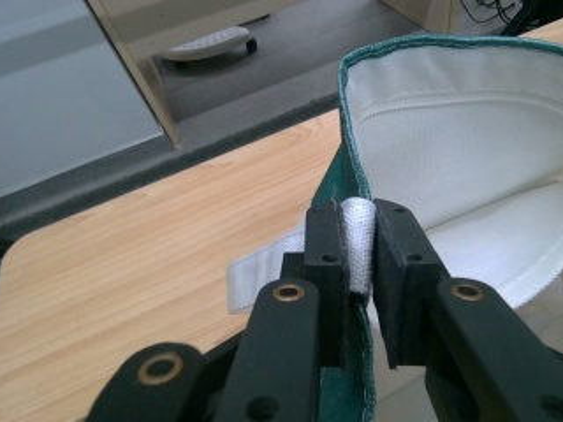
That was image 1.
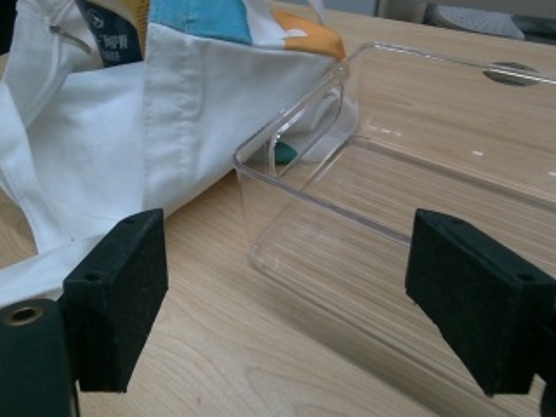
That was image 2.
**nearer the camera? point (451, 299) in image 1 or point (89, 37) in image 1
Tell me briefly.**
It's point (451, 299) in image 1.

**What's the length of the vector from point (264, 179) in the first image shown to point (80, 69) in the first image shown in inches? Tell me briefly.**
They're about 42.2 inches apart.

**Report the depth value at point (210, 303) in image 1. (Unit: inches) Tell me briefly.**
Approximately 10.9 inches.

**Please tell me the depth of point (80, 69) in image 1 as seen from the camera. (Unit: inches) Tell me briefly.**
Its depth is about 46.0 inches.

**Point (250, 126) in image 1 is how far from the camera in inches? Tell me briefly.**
It's about 56.4 inches away.

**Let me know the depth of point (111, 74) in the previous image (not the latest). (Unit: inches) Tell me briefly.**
Maybe 47.6 inches.

